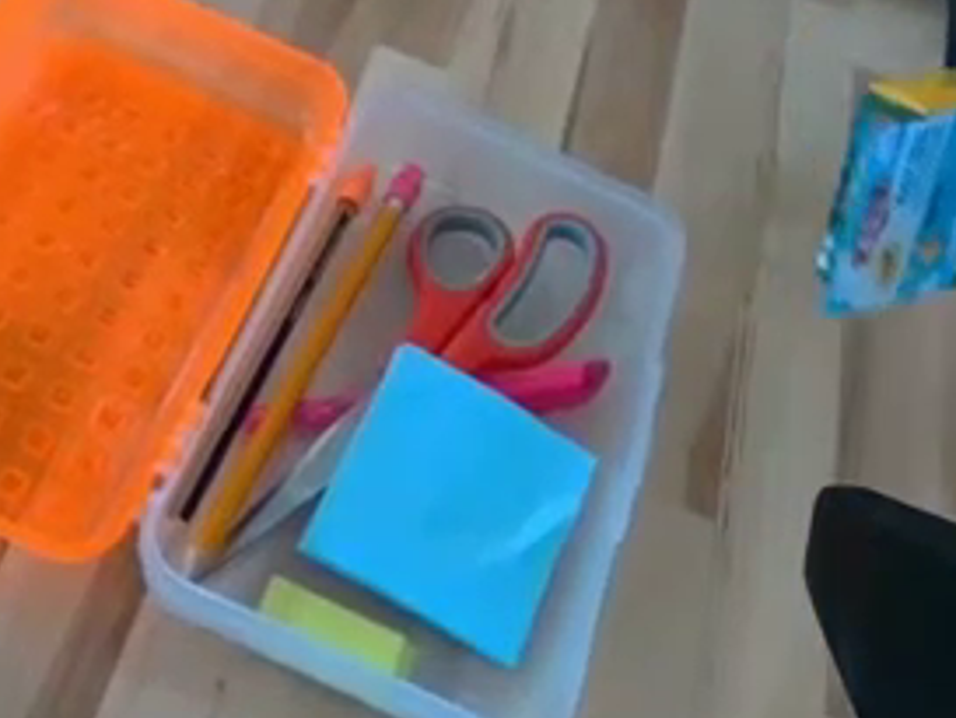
Question: Jaw opening for the light-blue notepad near (481, 492)?
Answer: 8 cm

Question: I'd like the distance from the camera to the small yellow block near (334, 621).
Answer: 34 cm

